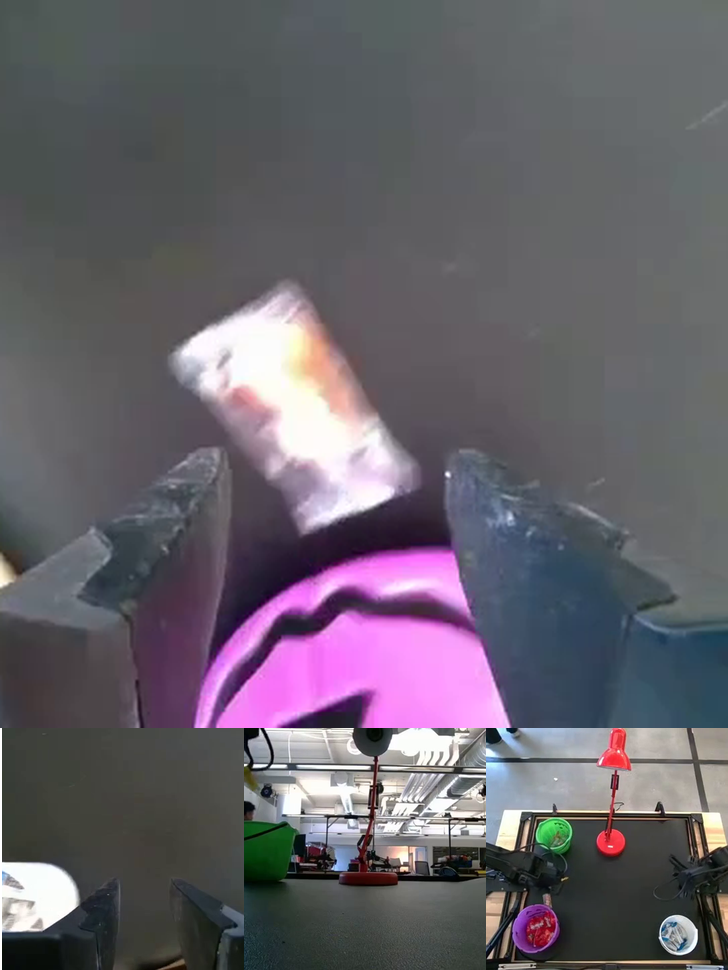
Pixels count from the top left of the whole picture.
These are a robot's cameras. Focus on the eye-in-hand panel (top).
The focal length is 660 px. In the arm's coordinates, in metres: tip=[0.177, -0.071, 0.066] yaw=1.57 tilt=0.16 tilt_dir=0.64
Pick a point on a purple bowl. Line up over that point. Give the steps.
Purple bowl: at (342, 646)
Where the gripper would land: (295, 306)
Gap right in the image ≈ 0.008 m
Gap up in the image ≈ -0.080 m
Image right, in the arm's axes = (cos(yaw), sin(yaw)) = (cos(1.57), sin(1.57)) = (0.001, 1.000)
Image up, in the arm's axes = (-sin(yaw), cos(yaw)) = (-1.000, 0.001)
Move = gap right × image right + gap up × image up = 0.008 × (0.001, 1.000) + (-0.080) × (-1.000, 0.001) = (0.080, 0.008) m
Goal = tip + move = (0.177, -0.071) + (0.080, 0.008) = (0.257, -0.063) m
Length of the move = √(0.080² + 0.008²) = 0.080 m
Lined up before moving (within 0.02 m)? 0.080 ≥ 0.02, so no
